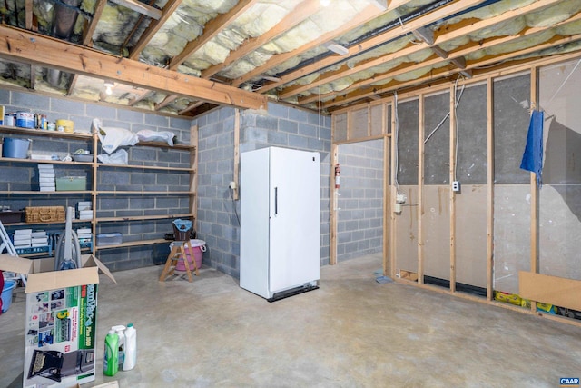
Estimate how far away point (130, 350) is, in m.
2.24
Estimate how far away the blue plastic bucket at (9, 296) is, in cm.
326.7
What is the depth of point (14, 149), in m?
3.90
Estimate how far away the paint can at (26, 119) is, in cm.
393.6
